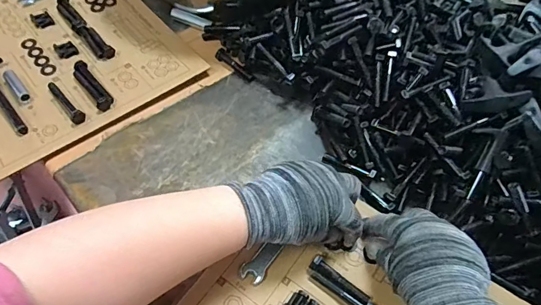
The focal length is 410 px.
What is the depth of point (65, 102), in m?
0.49
